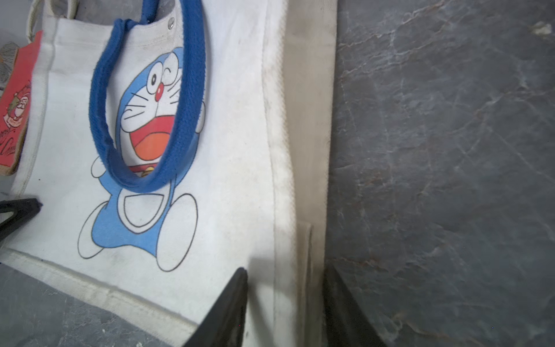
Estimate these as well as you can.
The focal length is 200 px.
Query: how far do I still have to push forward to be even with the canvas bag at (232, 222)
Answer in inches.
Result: 0.9
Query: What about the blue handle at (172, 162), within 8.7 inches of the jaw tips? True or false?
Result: True.
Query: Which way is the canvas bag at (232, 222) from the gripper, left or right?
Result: left
